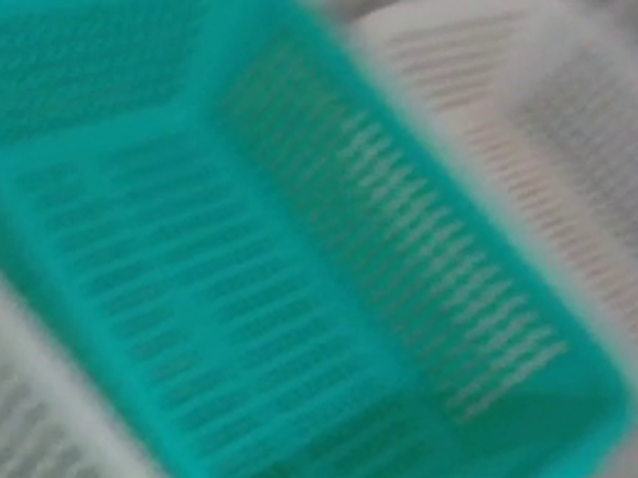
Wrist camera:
Question: Of the two, pixel (163, 140) and pixel (82, 297), which is closest to the camera?
(1) pixel (82, 297)
(2) pixel (163, 140)
Answer: 1

Question: What's the range from the camera to pixel (128, 109)?
(1) 31.9 cm
(2) 59.4 cm
(3) 9.2 cm
(4) 17.2 cm
Answer: 2

Question: How far is pixel (344, 410) from me, looking through this camera?
(1) 54.6 cm
(2) 28.2 cm
Answer: 1

Question: Is it more than 35 cm from the camera to pixel (155, 209)?
(1) Yes
(2) No
Answer: 1

Question: If you measured straight from pixel (128, 109) to pixel (477, 378) with a ruler, what would you get?
(1) 26.3 cm
(2) 53.8 cm
Answer: 1

Question: Estimate the camera's range to pixel (477, 378).
(1) 55.6 cm
(2) 152.1 cm
(3) 92.0 cm
Answer: 1

Question: What distance is pixel (241, 449) from the camera at?
(1) 205.5 cm
(2) 101.0 cm
(3) 49.7 cm
Answer: 3

